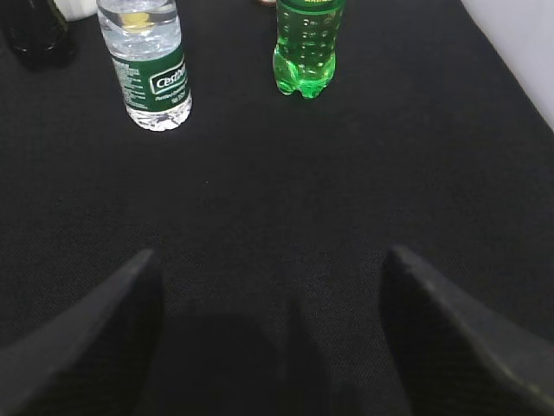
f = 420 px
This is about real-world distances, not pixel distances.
What distance is there between the spot at pixel 81,77 and the spot at pixel 86,29? Use a full sentence. Answer: The Euclidean distance from the spot at pixel 81,77 to the spot at pixel 86,29 measures 0.082 meters.
Depth estimate for the spot at pixel 470,206, please. Use a full sentence. Answer: The camera sees the spot at pixel 470,206 at a depth of 0.334 meters.
Give the range difference of the spot at pixel 86,29 relative to the spot at pixel 418,241. Use a full sentence. Answer: From the camera, the spot at pixel 86,29 is more distant than the spot at pixel 418,241 by 0.146 meters.
Which is closer: the spot at pixel 203,390, the spot at pixel 291,230? Use a full sentence. Answer: Of the spot at pixel 203,390 and the spot at pixel 291,230, nearest the camera position is the spot at pixel 203,390.
What's the range from the camera to the spot at pixel 81,77? Use a full sentence. Answer: The scene depth at the spot at pixel 81,77 is 0.411 meters.
Can you tell how far the spot at pixel 224,40 is from the camera? Use a full sentence. Answer: The spot at pixel 224,40 has a depth from the camera of 0.458 meters.
What is the distance between the spot at pixel 203,390 and the spot at pixel 291,230, measured point to point? Use a full sentence. Answer: The 3D distance between the spot at pixel 203,390 and the spot at pixel 291,230 comes to 0.121 meters.
